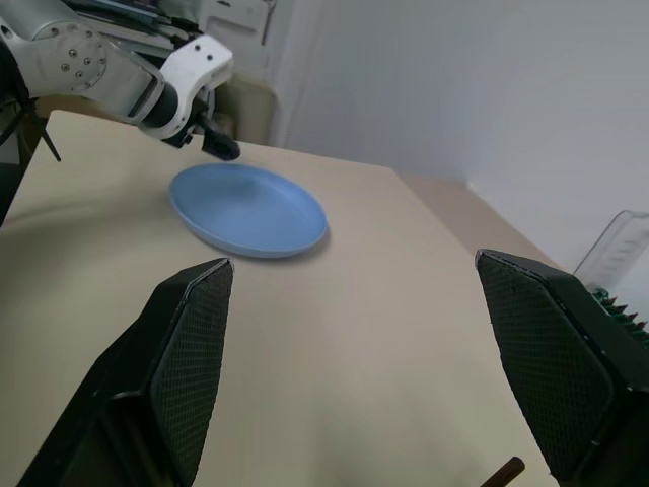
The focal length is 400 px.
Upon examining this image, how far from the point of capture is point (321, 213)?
1.724 feet

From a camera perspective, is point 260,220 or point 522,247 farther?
point 522,247

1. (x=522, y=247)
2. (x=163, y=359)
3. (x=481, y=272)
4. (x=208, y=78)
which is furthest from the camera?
(x=522, y=247)

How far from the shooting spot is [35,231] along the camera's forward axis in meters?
0.36

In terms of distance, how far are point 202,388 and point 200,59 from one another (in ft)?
1.37

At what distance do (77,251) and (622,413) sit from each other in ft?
1.31

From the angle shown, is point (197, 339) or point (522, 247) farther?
point (522, 247)

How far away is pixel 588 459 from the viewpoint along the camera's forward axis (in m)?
0.06

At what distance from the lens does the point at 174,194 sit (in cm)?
44.6

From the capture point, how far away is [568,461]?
66mm

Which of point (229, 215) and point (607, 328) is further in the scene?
point (229, 215)

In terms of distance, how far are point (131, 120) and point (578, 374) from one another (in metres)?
0.41

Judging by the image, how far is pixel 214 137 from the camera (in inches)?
19.14

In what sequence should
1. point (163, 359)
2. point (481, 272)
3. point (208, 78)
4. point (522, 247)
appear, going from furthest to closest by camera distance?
point (522, 247) > point (208, 78) > point (481, 272) > point (163, 359)

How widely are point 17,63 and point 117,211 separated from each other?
16.5 centimetres

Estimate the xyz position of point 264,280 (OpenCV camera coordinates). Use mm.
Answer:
(-56, 37, 405)

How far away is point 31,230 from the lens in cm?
36.1

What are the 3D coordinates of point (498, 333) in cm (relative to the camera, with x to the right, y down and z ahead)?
(4.1, 2.0, 9.1)

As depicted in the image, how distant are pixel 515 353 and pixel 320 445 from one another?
0.24 m

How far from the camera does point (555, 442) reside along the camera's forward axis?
0.07 meters

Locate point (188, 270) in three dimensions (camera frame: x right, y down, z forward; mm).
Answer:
(-28, 6, 86)

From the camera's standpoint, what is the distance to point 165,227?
0.42 m
